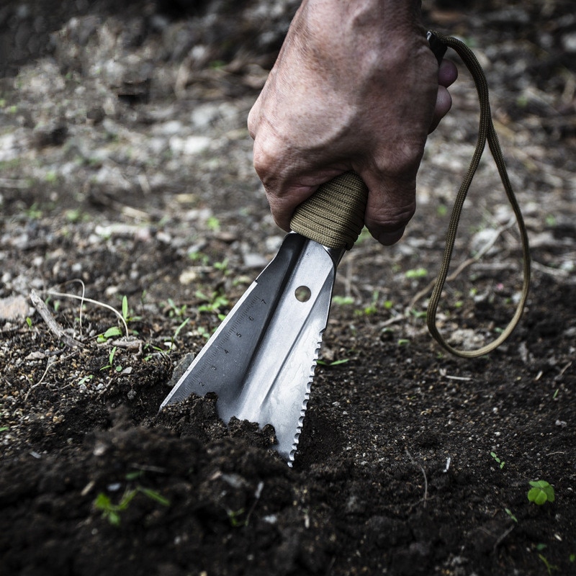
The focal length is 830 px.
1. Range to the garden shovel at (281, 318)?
43.9 cm
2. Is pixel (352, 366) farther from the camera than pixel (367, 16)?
yes
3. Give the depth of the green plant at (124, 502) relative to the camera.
35.1 cm
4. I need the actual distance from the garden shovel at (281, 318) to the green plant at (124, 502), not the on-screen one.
13.3 cm
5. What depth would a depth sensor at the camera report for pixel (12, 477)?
36.4 cm
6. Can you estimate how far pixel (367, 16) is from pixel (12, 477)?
26.0 cm
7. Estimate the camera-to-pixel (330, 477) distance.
40.1 cm
